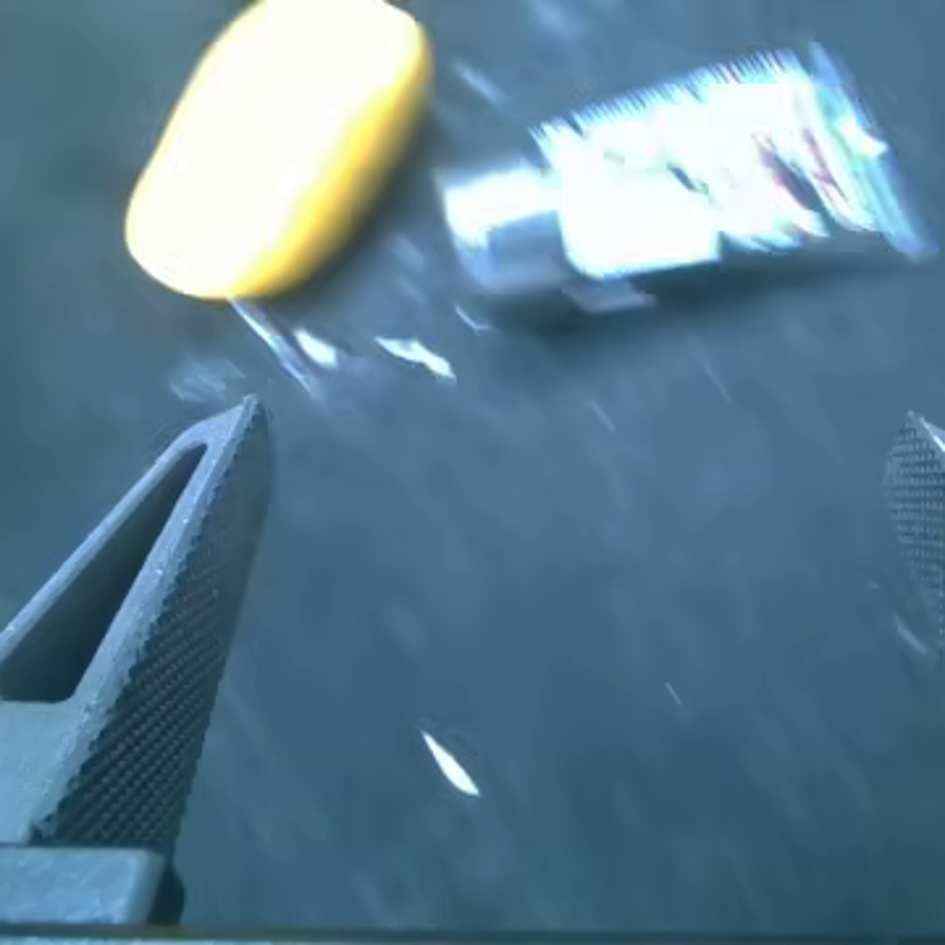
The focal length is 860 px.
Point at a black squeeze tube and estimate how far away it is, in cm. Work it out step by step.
Pixel: (528, 287)
Edge pixels: (450, 227), (889, 147)
Apparent size = sqrt((889 - 450)**2 + (227 - 147)**2) = 446 px
Real size ~ 13.6 cm
Depth = focal length * real size / apparent size = 860 * 13.6 / 446 = 26.2 cm
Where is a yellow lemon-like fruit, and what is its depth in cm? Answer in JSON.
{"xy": [295, 114], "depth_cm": 27.5}
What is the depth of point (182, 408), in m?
0.31
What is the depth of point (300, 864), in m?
0.27
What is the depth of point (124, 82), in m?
0.36
